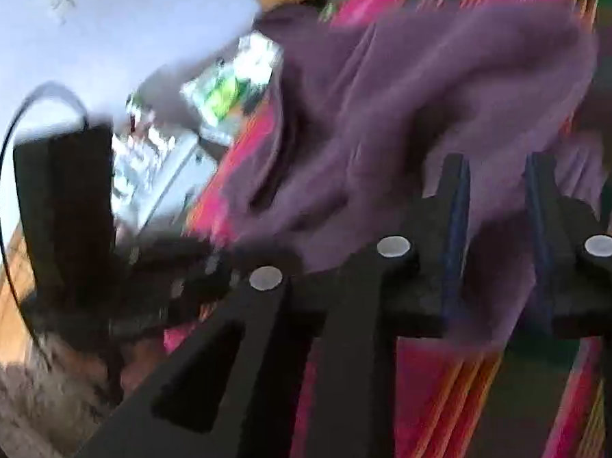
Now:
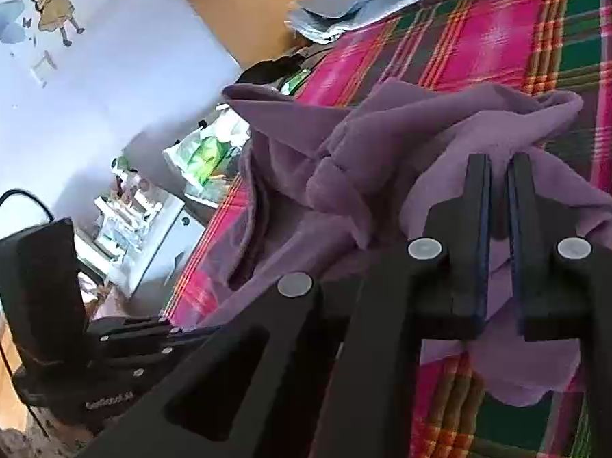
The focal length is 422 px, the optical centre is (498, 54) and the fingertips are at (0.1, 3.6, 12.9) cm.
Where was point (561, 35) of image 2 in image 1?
out of view
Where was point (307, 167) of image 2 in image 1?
[337, 95]
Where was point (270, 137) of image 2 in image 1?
[303, 62]
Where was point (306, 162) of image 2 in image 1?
[336, 90]
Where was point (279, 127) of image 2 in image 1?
[311, 54]
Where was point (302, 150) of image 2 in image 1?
[333, 79]
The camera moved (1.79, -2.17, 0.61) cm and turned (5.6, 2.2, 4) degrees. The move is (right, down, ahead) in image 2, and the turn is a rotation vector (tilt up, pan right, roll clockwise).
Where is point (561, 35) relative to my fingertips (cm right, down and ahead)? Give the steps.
In image 1: out of view, so can't triangulate
Estimated depth ≈ 38.2 cm
Right of the camera = (x − centre x) × depth ÷ focal length = (561 − 498) × 38.2 ÷ 422 = 5.7 cm
Down from the camera = (y − centre y) × depth ÷ focal length = (35 − 54) × 38.2 ÷ 422 = -1.7 cm
From the fingertips = (right, down, depth) − fingertips = (5.7, -1.7, 38.2) − (0.1, 3.6, 12.9) = (5.6, -5.3, 25.3) cm
Between the fingers? no
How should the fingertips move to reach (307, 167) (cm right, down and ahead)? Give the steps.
In image 1: (337, 95)
Lens distortion: too large to triangulate
Estimated depth ≈ 30.5 cm
Right of the camera ≈ -15.4 cm
Down from the camera ≈ 9.1 cm
From the fingertips = (right, down, depth) − fingertips = (-15.4, 9.1, 30.5) − (0.1, 3.6, 12.9) = (-15.5, 5.5, 17.6) cm
Between the fingers? no
